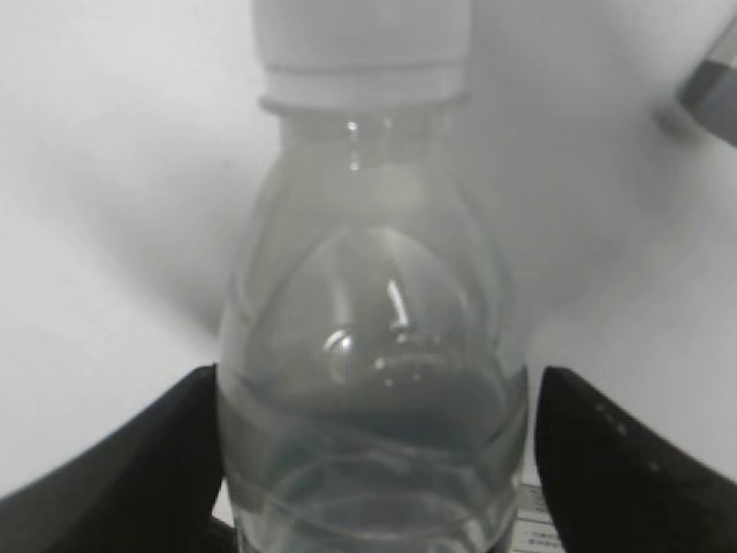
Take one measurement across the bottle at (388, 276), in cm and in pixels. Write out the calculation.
Real span ~ 6.4 cm
Edge pixels: (234, 276), (503, 276)
Span in the image = 503 - 234 = 269 px
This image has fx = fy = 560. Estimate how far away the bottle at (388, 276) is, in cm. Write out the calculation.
Depth = focal length * real span / span in the image = 560 * 6.4 / 269 = 13.3 cm
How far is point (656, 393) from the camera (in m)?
0.154
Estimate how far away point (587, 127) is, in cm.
12.5
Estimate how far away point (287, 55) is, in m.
0.119
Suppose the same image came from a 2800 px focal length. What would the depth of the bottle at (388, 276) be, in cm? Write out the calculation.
Depth = focal length * real span / span in the image = 2800 * 6.4 / 269 = 66.6 cm
